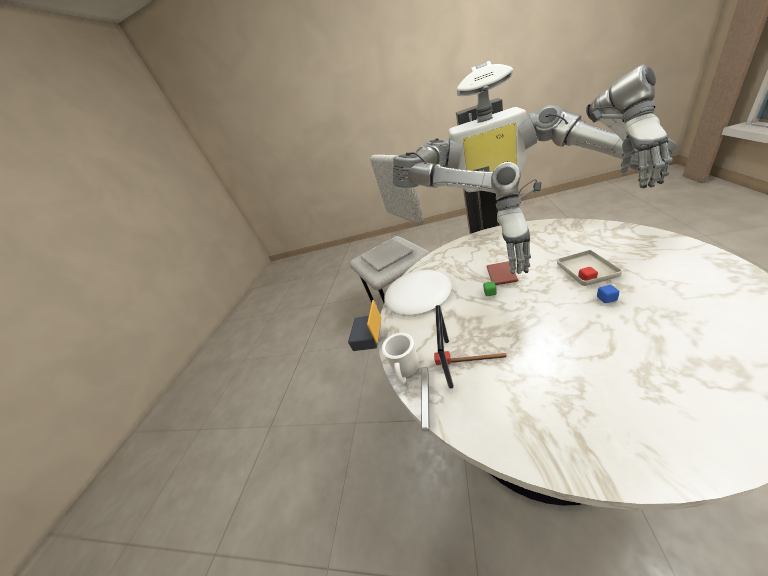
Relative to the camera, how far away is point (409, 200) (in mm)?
1645

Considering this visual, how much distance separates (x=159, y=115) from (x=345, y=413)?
11.358 ft

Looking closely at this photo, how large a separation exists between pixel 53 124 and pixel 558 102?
4.140 meters

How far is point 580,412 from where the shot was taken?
0.595 meters

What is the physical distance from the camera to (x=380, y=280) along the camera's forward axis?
1.751 meters

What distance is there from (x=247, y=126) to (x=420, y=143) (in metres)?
1.902

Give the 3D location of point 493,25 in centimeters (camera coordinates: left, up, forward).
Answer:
(-92.2, 221.1, 227.1)

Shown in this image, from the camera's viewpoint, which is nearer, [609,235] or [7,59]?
[609,235]

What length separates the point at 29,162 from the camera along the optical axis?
6.001 ft

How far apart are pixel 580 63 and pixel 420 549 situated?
3.621m

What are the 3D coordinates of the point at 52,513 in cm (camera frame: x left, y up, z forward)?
(204.1, -138.8, 166.0)

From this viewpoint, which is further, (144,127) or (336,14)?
(144,127)

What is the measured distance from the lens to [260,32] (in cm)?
246.4

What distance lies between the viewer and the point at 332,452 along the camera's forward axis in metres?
1.486

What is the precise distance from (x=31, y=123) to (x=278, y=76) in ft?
6.114

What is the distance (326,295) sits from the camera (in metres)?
2.795

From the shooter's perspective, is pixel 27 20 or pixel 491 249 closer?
pixel 491 249

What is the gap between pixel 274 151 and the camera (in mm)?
3086

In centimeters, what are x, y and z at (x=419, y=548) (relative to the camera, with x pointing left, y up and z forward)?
(-14.2, -103.9, 107.5)

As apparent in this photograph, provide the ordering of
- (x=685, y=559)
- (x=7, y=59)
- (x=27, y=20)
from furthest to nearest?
1. (x=27, y=20)
2. (x=7, y=59)
3. (x=685, y=559)

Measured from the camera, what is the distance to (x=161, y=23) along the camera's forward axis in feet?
8.212

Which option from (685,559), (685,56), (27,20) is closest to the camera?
(685,559)

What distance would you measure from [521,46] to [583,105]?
803mm
